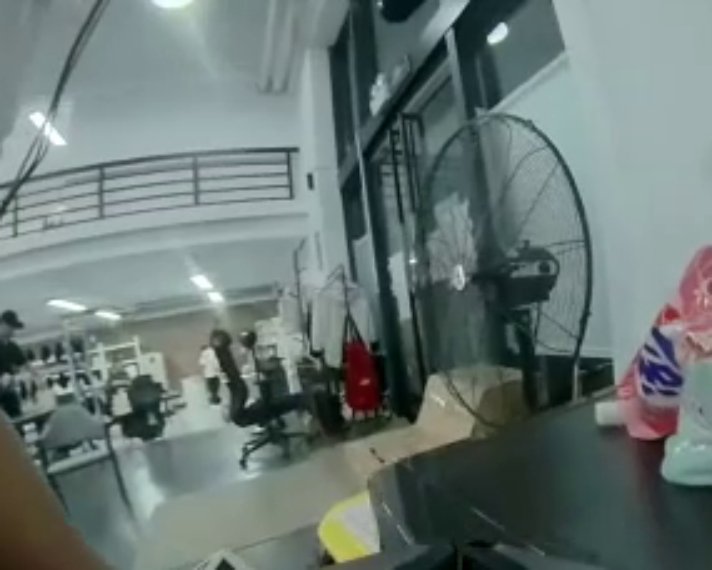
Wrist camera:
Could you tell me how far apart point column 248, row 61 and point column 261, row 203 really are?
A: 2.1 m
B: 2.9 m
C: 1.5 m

A: 2.1 m

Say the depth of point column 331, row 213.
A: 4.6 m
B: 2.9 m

A: 4.6 m

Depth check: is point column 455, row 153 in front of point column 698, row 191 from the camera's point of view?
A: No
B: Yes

A: No

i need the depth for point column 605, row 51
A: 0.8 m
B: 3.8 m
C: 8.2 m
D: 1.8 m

A: 0.8 m

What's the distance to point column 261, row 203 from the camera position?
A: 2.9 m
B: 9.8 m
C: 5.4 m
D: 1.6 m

C: 5.4 m

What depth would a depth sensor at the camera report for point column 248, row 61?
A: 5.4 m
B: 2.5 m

A: 5.4 m

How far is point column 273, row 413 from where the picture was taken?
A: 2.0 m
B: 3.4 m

B: 3.4 m

